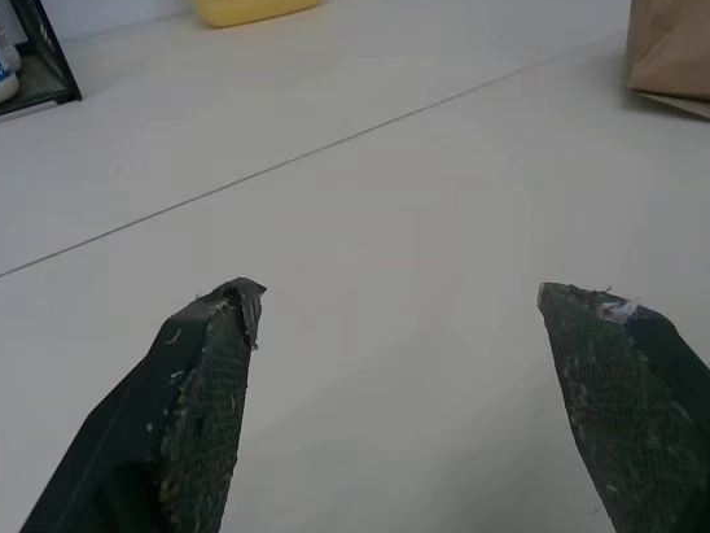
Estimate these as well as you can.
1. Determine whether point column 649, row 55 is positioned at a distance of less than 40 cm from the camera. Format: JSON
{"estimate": true}
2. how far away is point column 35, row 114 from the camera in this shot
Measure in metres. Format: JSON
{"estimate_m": 0.381}
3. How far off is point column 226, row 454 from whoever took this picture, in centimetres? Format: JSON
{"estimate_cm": 8.1}
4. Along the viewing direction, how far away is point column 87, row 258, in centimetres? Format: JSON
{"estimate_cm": 23.5}
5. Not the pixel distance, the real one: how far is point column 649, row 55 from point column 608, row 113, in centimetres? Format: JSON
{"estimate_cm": 3.8}
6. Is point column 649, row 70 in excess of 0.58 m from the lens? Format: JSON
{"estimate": false}
